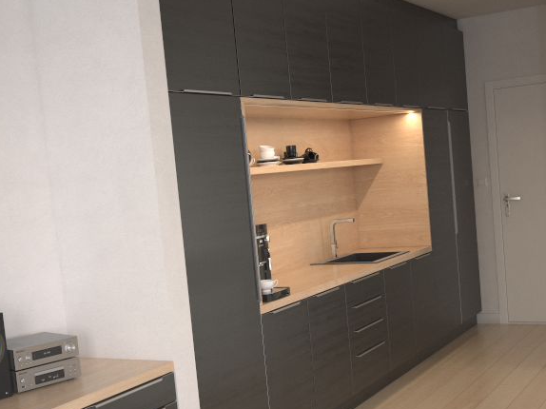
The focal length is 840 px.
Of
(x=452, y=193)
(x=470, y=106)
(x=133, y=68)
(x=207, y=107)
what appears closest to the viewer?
(x=133, y=68)

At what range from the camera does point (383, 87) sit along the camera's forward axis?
5820 mm

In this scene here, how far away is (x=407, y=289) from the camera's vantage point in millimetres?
6002

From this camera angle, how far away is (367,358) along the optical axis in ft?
17.5

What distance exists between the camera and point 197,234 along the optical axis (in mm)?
3791

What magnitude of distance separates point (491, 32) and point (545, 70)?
58 centimetres

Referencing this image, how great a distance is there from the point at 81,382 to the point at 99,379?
7cm

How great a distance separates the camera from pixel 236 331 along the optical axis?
4.02 meters

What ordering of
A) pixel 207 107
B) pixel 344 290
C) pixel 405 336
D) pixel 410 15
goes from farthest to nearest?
pixel 410 15 > pixel 405 336 > pixel 344 290 > pixel 207 107

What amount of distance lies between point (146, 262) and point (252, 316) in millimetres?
769

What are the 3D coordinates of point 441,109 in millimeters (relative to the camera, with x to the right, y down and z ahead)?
(1361, -759, 6873)

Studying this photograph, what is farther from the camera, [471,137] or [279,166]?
[471,137]

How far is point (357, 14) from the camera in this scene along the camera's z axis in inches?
216

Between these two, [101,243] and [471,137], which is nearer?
[101,243]

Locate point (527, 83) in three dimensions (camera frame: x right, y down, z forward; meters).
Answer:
(2.15, -1.02, 7.24)

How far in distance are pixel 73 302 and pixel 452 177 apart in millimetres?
4026

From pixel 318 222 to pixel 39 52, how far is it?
2832 millimetres

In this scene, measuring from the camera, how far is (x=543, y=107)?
7197 millimetres

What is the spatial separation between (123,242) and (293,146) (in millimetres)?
2081

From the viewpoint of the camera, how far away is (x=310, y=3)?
492cm

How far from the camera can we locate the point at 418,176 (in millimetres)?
6496

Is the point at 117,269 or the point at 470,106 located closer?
the point at 117,269

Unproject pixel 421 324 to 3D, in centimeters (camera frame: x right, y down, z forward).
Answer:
(110, 89, 622)
